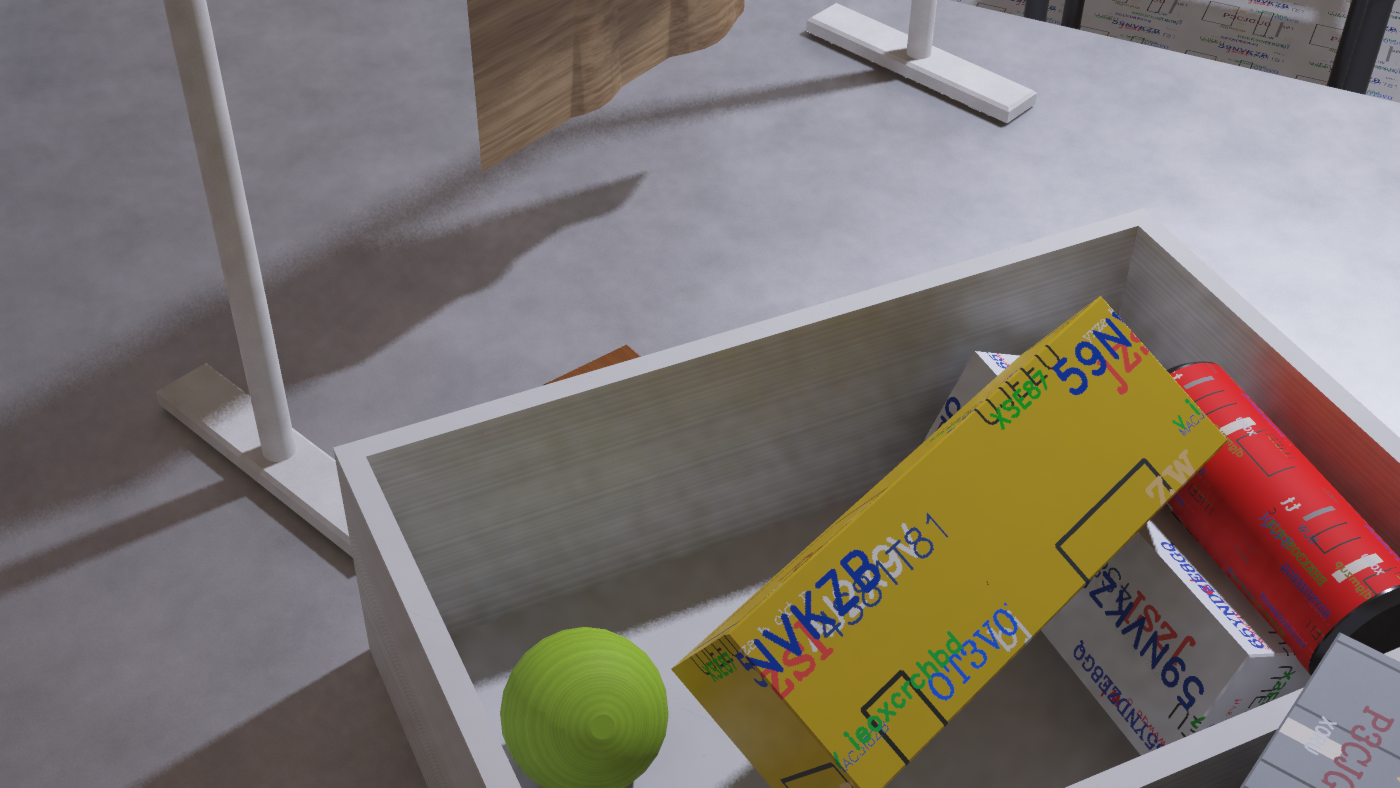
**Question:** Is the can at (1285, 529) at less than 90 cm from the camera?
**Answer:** yes

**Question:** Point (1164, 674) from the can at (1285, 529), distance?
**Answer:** 7.2 cm

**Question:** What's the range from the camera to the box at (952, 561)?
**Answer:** 59.8 cm

